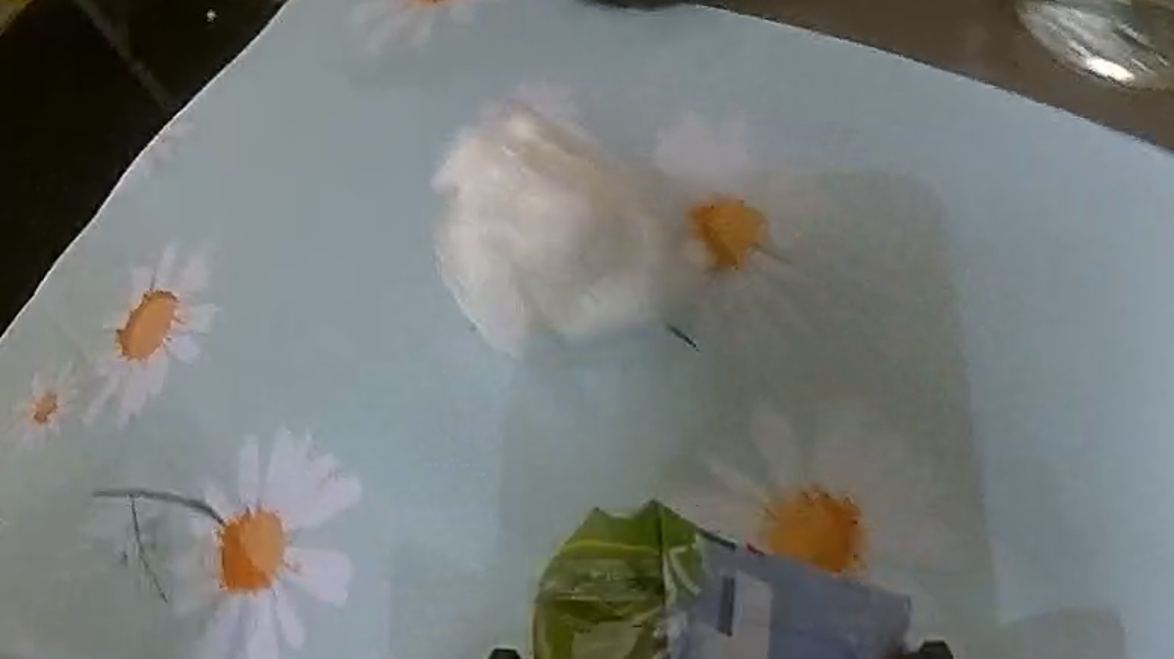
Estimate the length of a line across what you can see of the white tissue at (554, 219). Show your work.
Physical span ≈ 4.5 cm
Opposite edges: (532, 111), (580, 339)
Span in the image = √((580 − 532)² + (339 − 111)²) = 233 px
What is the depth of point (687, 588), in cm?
11.3
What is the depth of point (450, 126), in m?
0.249
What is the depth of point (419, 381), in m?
0.209
